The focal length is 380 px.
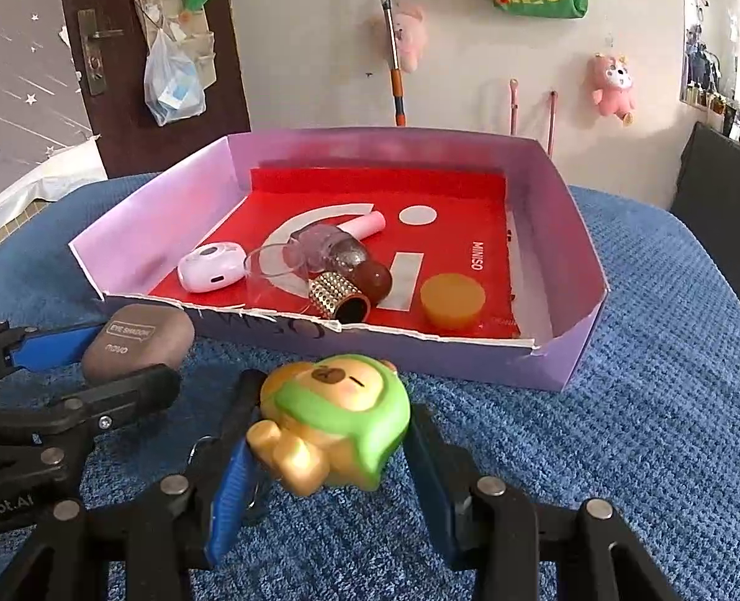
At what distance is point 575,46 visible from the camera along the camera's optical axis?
3.112 ft

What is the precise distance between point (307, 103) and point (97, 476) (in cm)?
148.4

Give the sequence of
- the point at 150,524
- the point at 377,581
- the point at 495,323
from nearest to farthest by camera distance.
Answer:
the point at 150,524, the point at 377,581, the point at 495,323

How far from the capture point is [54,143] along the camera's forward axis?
22.07 inches

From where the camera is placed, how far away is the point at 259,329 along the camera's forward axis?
0.189 meters

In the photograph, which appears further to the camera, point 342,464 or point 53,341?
point 53,341

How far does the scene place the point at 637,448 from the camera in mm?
145

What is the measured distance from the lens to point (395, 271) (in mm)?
262

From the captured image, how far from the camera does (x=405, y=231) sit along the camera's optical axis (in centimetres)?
30.2

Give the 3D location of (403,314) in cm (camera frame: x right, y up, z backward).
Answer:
(2.0, -0.8, -22.8)

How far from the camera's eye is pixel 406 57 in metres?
1.068

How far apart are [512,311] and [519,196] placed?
0.143 m

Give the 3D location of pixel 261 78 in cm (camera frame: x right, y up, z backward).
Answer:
(-41.1, 90.4, -130.4)

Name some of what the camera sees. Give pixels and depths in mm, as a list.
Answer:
- tray (584, 258): 167 mm

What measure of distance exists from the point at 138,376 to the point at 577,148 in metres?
1.490

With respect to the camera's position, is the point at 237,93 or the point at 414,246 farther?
the point at 237,93

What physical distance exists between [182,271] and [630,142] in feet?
4.975

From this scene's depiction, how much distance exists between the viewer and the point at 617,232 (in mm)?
305
